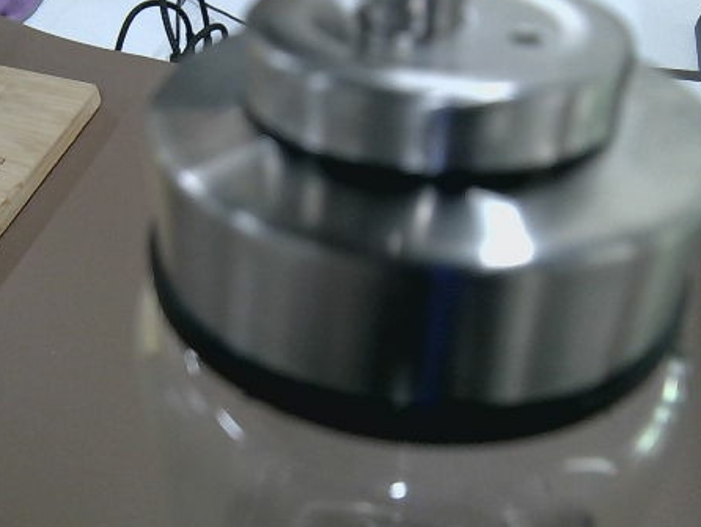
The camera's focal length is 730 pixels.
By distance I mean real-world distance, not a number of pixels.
Operator: What's the distance between the spot at <22, 400> and the spot at <228, 335>?
Robot: 11.1 cm
Operator: closest to cam between the spot at <157, 145> and the spot at <16, 477>?
Robot: the spot at <16, 477>
Operator: Can you tell me whether the spot at <62, 233> or the spot at <228, 335> is closer to the camera?
Robot: the spot at <228, 335>
Operator: If I'm looking through this camera, how far away is the spot at <286, 337>?
Robot: 33.1 cm
Operator: Is the spot at <22, 400> out past 80 cm from the camera? Return a boolean.
Robot: false
Operator: What depth would a depth sensor at the camera report for the spot at <129, 230>?
Robot: 42.5 cm
